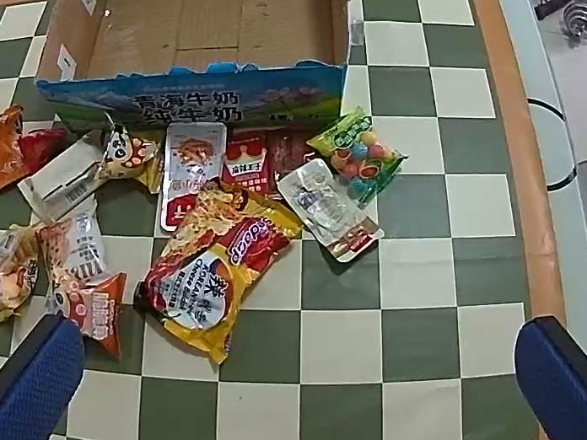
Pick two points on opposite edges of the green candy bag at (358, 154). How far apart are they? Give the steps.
Real size ~ 9.2 cm
Opposite edges: (332, 126), (386, 185)
Size in the image = sqrt((386 - 332)**2 + (185 - 126)**2) = 80 px
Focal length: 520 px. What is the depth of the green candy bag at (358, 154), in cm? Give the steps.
Distance = focal length * real size / size in the image = 520 * 9.2 / 80 = 59.8 cm
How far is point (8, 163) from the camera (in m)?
0.59
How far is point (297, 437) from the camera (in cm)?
46.7
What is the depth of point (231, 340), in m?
0.51
